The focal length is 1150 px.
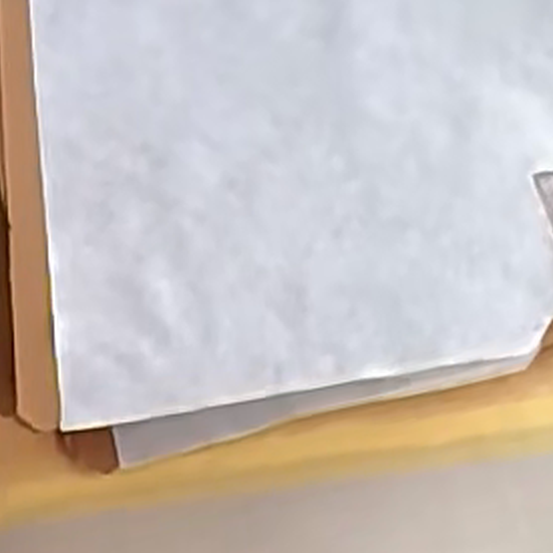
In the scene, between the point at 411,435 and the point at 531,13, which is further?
the point at 531,13

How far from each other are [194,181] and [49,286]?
0.047 meters

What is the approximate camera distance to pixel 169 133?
31.2 cm

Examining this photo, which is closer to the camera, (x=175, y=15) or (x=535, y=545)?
(x=535, y=545)

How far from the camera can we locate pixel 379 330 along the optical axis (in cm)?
28.4

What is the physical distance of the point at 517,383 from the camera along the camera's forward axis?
309mm

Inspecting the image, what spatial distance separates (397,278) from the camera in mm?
291

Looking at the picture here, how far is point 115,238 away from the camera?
0.976 feet

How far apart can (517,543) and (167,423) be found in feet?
0.300

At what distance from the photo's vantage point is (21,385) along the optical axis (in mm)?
282

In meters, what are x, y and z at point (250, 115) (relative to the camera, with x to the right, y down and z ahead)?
(-0.007, -0.044, 0.314)

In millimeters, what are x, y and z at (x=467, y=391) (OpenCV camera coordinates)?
(51, 30, 308)

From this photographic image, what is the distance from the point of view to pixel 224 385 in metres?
0.273

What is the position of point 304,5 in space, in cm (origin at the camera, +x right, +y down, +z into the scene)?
(0.8, -8.1, 33.9)

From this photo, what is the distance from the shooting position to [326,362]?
279mm

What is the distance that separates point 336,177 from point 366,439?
7.0cm

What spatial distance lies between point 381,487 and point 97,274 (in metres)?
0.090

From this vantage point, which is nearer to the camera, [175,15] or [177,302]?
[177,302]

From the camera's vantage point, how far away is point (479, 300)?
28.8 cm

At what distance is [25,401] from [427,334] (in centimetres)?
10.0

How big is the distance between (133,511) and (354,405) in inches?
2.50
